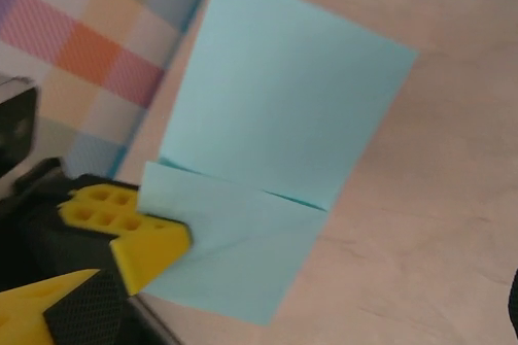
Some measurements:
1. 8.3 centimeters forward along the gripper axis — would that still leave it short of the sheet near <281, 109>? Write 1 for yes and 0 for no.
1
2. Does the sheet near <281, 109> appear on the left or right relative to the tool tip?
left
